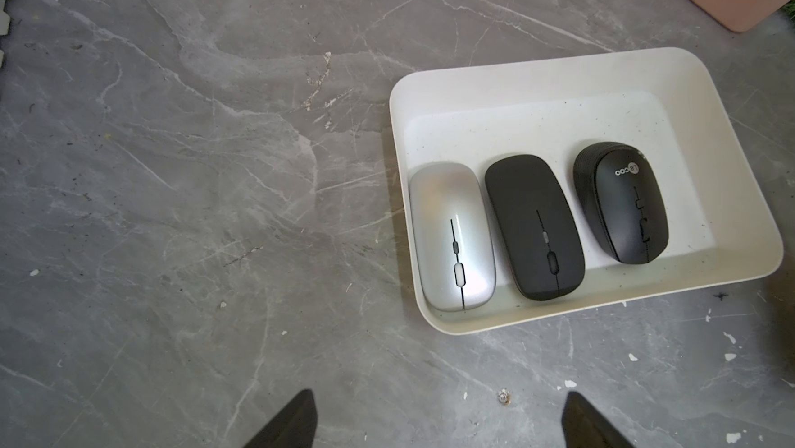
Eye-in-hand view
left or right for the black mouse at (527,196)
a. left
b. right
b.

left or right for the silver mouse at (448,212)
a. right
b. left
a.

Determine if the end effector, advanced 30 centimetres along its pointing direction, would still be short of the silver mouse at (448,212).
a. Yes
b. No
b.

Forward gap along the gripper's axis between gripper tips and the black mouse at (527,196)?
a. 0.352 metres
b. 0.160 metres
b.

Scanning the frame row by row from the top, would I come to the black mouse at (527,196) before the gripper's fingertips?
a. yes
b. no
a.

